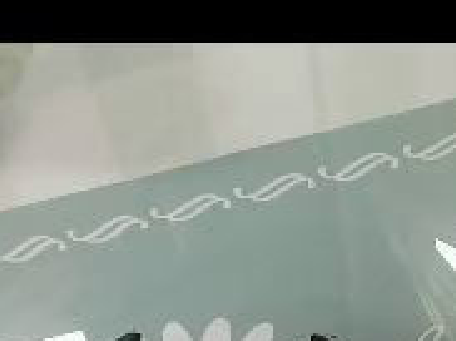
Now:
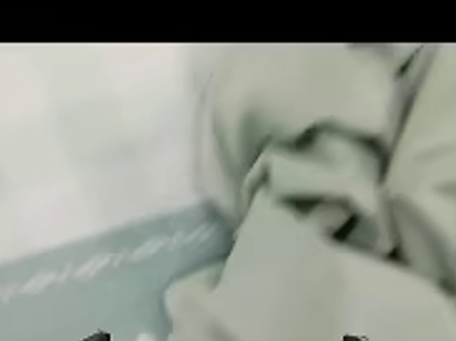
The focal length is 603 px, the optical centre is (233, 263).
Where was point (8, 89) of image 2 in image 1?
out of view
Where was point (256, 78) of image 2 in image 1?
out of view
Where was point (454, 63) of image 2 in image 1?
out of view
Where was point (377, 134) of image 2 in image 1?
out of view
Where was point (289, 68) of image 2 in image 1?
out of view
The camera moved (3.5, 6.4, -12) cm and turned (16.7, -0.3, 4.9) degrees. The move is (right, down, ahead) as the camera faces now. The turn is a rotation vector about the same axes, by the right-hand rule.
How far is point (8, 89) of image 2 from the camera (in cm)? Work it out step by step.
In image 1: out of view, so can't triangulate
Depth ≈ 33.3 cm
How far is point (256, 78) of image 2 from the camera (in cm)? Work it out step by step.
In image 1: out of view, so can't triangulate
Depth ≈ 35.0 cm
